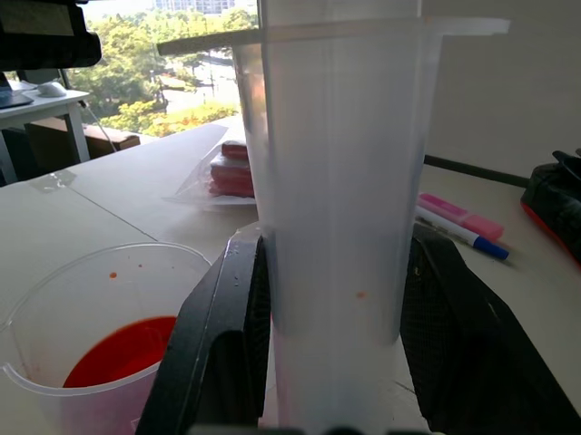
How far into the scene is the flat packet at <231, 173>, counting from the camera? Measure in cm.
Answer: 46.5
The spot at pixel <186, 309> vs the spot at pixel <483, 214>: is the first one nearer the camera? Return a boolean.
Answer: true
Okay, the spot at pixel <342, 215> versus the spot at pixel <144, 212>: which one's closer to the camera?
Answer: spot at pixel <342, 215>
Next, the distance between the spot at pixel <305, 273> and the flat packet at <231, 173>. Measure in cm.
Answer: 40.2
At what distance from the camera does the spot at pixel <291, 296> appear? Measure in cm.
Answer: 8.0
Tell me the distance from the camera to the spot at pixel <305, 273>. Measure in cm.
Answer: 7.6
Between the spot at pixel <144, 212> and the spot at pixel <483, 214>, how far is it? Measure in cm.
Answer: 44.1
